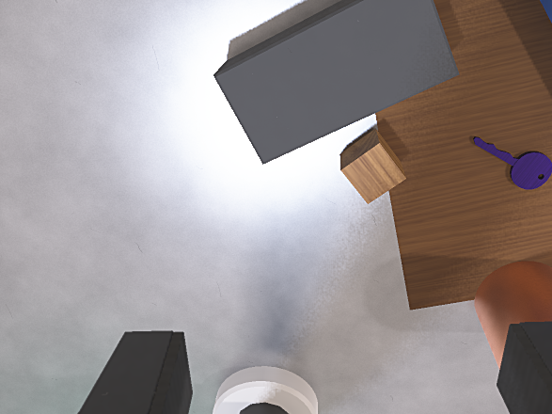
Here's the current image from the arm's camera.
With the gripper as reference, the block seen at (371,167) sits to the right.
The key lies roughly 285 mm from the fingertips.
In the left-right direction, the spot at pixel (360,83) is displaced from the claw by 28 mm right.
In the camera picture, the vertical way to aim at the block seen at (335,71) is up.
